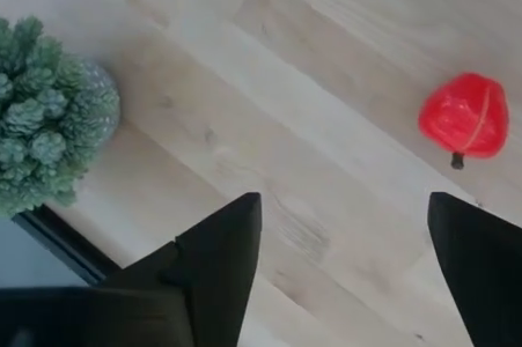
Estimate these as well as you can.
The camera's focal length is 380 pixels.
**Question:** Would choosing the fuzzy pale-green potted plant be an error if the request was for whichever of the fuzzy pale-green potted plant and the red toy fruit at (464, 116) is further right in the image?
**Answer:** yes

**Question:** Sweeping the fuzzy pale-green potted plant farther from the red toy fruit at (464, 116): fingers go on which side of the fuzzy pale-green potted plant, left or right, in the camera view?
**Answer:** right

